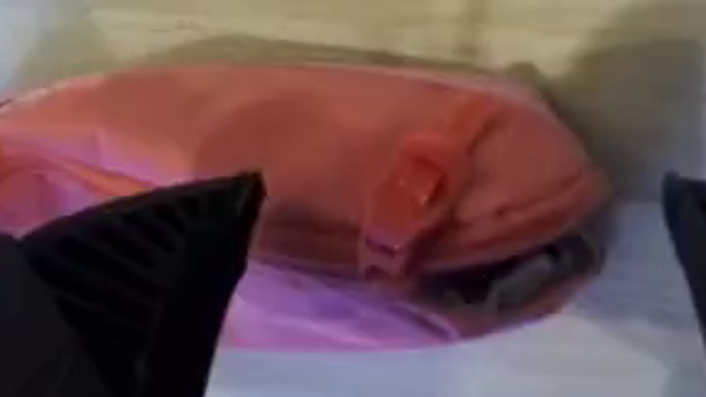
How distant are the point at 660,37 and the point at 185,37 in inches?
6.25

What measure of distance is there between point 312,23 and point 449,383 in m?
0.131

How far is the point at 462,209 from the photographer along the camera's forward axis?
8.31 inches

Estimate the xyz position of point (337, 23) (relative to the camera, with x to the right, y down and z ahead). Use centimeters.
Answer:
(-0.5, -5.7, 29.1)

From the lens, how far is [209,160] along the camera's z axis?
0.233 meters

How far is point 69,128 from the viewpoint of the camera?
0.244 m

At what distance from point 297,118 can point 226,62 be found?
8.4cm

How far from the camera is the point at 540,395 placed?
0.303 m

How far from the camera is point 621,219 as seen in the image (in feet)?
0.905

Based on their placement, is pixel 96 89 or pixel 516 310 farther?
pixel 96 89

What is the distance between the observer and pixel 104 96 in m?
0.250

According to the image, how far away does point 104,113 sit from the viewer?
9.61 inches

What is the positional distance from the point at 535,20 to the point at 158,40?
0.433 ft

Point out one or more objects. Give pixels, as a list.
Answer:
- bag (224, 165)

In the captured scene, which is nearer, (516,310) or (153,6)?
(516,310)

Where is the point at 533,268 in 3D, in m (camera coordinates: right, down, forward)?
(0.046, 0.018, 0.229)

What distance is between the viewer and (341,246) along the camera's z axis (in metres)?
0.215
